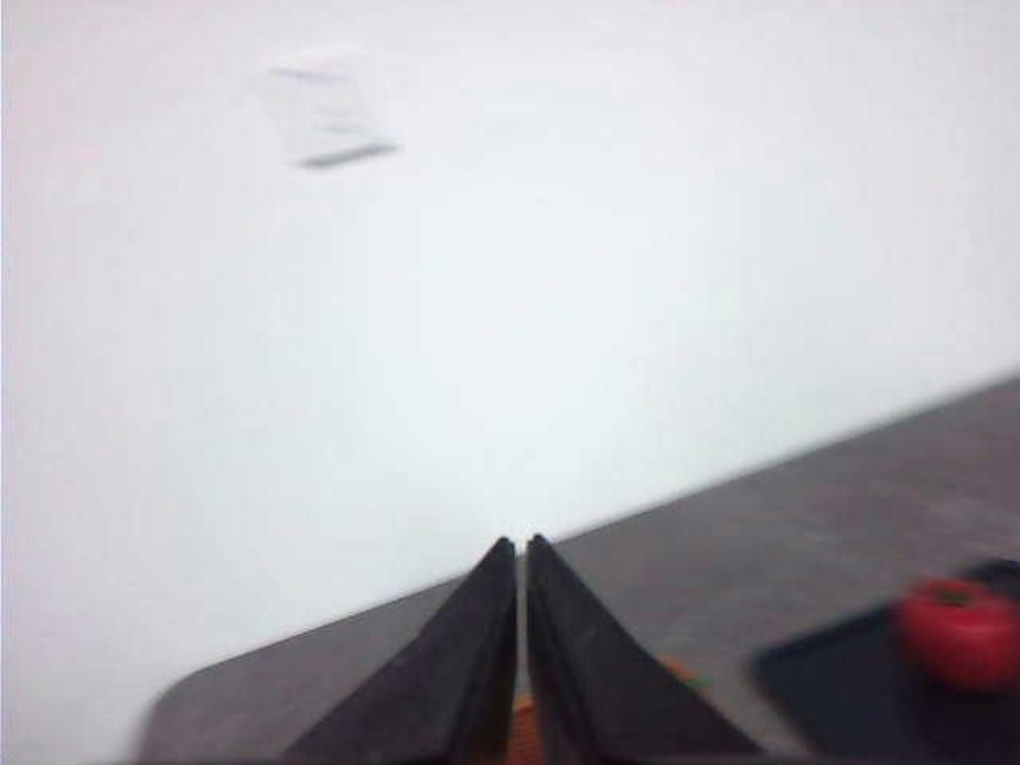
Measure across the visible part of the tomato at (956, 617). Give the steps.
True size ≈ 7.9 cm
Edge pixels: (956, 577), (956, 687)
Size in the image = 687 - 577 = 110 px
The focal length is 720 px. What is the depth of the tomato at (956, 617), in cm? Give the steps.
Depth = focal length * true size / size in the image = 720 * 7.9 / 110 = 51.7 cm
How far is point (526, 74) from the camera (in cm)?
72.6
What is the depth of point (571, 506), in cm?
84.5
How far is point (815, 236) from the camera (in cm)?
85.7
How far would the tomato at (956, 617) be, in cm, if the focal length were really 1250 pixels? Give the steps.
Depth = focal length * true size / size in the image = 1250 * 7.9 / 110 = 89.8 cm
